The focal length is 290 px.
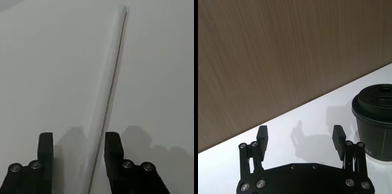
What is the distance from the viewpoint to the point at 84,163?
0.625ft

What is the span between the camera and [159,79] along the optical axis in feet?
0.773

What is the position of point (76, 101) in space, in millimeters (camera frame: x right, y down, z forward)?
(-15, 3, 215)

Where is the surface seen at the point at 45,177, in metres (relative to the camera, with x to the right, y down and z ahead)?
(-0.028, 0.043, 0.153)

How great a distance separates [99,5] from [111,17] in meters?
0.019

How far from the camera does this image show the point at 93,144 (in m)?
0.197

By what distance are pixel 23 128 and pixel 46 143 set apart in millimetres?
37

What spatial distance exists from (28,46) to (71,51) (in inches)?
1.47

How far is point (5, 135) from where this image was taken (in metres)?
0.194

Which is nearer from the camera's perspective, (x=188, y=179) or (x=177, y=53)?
(x=188, y=179)

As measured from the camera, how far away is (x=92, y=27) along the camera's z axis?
0.840ft

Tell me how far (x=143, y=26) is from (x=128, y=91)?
72 millimetres

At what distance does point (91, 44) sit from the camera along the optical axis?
0.805 ft

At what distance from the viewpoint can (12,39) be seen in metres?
0.237

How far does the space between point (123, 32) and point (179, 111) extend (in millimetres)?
85

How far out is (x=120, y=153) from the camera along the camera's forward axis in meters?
0.166

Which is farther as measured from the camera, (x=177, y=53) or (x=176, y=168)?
(x=177, y=53)

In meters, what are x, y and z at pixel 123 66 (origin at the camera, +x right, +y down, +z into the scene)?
(0.021, -0.025, 0.239)

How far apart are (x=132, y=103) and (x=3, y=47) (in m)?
0.115

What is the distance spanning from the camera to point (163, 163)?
202mm
